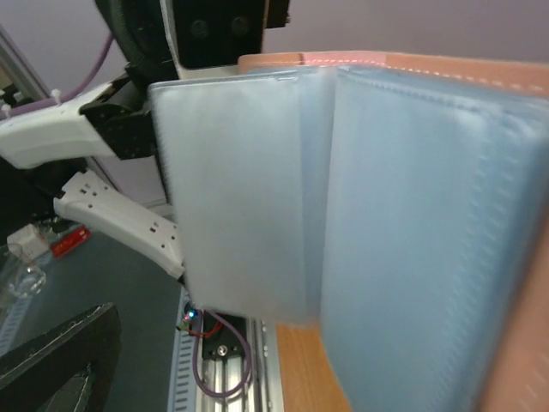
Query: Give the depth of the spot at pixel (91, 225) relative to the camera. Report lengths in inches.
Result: 17.6 inches from the camera.
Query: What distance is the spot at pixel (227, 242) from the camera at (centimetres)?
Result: That's 12.5 centimetres.
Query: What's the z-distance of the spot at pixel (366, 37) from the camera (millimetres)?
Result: About 596 millimetres from the camera.
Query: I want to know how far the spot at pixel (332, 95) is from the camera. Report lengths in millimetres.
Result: Maybe 94 millimetres.
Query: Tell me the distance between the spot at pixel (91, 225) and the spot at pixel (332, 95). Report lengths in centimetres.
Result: It comes to 44.2 centimetres.
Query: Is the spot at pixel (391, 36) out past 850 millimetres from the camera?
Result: no
